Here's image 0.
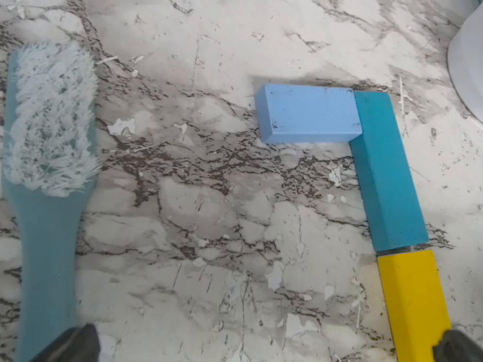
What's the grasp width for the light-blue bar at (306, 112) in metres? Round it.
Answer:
0.03 metres.
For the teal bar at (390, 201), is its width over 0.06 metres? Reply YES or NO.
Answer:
NO.
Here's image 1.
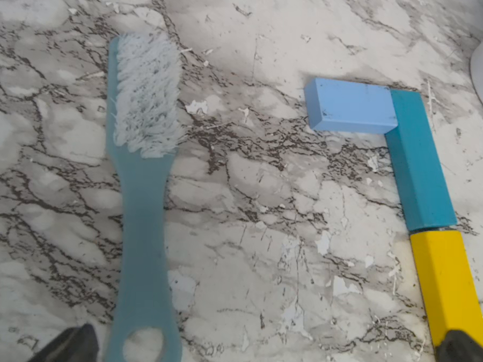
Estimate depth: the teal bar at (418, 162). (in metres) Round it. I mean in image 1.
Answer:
0.24 metres.
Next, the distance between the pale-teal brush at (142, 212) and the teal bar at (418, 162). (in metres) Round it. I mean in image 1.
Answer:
0.17 metres.
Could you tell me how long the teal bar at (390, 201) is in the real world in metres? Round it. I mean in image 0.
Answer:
0.09 metres.
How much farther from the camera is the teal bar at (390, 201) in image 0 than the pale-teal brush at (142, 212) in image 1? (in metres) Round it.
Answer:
0.04 metres.
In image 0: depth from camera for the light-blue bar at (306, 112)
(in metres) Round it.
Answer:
0.20 metres.
